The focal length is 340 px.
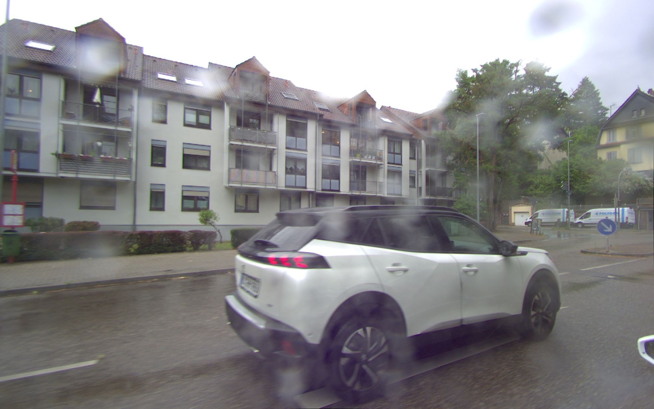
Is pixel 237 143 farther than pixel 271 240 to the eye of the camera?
Yes

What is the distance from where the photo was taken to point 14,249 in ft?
33.2

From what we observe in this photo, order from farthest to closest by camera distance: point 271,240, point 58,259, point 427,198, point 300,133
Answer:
point 427,198, point 300,133, point 58,259, point 271,240

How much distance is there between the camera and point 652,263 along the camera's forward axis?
11541 mm

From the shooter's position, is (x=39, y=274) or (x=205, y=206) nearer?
(x=39, y=274)

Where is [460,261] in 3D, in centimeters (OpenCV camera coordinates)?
(128, 51, 328)

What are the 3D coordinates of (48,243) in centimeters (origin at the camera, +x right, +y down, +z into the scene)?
(-927, 117, 1108)

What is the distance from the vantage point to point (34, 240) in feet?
35.6

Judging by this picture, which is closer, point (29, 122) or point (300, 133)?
point (29, 122)

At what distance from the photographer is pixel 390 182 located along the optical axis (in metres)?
30.5

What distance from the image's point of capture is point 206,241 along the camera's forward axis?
1415 centimetres

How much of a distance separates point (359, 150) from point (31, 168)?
2115 centimetres

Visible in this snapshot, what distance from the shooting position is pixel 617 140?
4843cm

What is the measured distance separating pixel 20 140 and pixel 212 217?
10475mm

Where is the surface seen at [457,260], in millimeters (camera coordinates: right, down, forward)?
(1251, 506, 3274)

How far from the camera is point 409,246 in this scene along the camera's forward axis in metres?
3.05

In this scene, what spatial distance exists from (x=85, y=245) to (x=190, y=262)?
179 inches

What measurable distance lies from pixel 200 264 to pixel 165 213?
13.3 metres

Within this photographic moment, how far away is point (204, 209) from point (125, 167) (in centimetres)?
497

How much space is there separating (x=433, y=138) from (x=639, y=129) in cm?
3623

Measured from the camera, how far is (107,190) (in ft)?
65.5

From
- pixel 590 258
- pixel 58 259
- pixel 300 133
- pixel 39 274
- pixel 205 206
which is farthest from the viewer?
pixel 300 133

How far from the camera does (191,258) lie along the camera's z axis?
36.2ft
